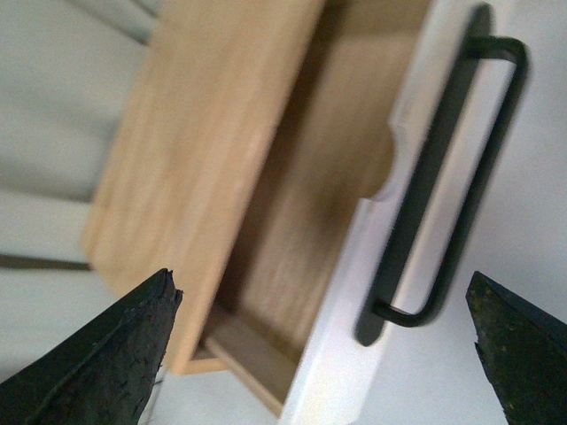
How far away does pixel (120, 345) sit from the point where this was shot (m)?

0.07 metres

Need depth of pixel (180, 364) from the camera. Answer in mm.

241 millimetres

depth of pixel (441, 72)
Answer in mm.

183 millimetres

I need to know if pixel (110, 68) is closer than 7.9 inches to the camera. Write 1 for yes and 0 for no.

0

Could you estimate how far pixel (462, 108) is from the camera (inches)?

8 inches

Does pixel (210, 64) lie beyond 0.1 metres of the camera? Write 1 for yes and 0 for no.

1

